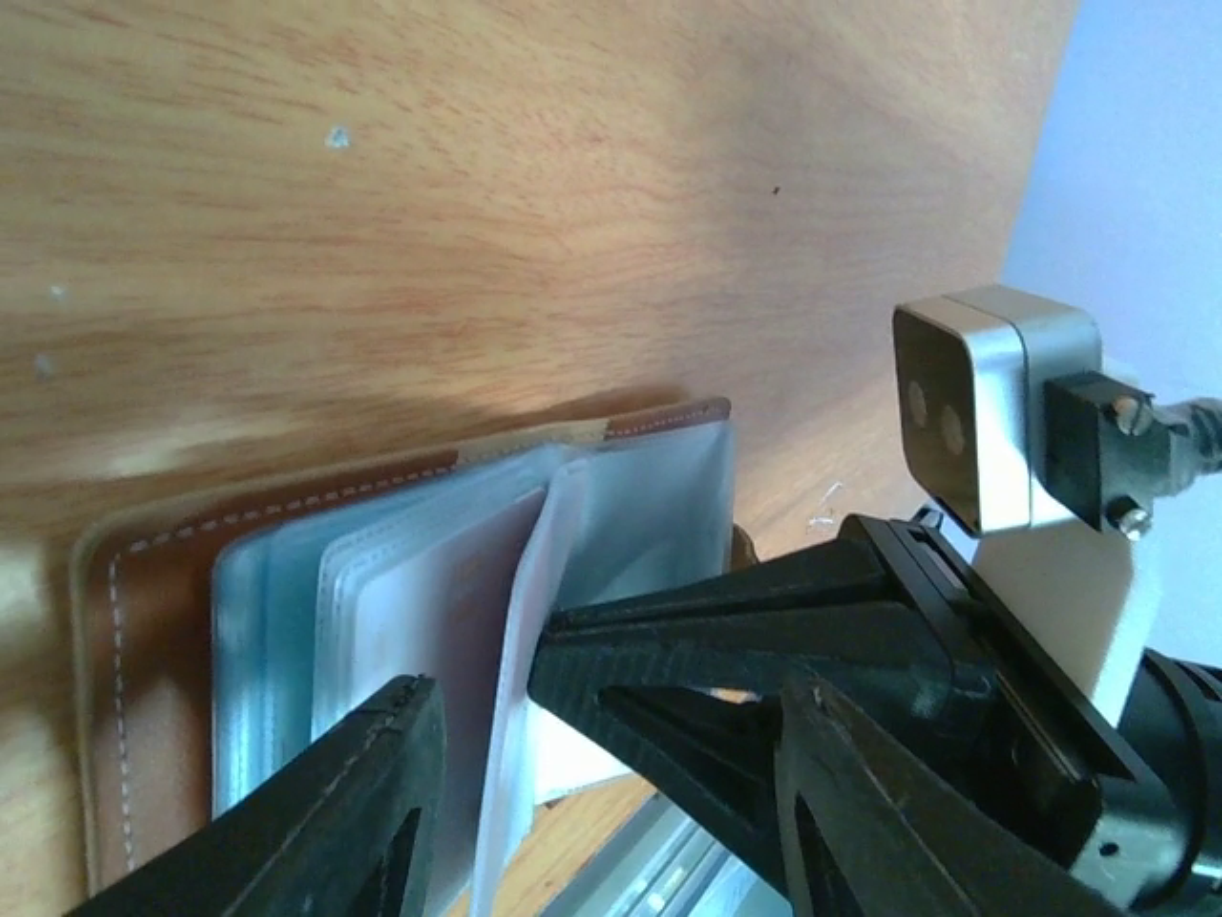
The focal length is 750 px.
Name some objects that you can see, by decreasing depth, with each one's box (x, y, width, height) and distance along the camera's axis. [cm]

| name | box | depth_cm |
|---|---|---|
| silver camera | [894, 287, 208, 248] | 12.9 |
| brown leather wallet | [73, 399, 656, 495] | 9.0 |

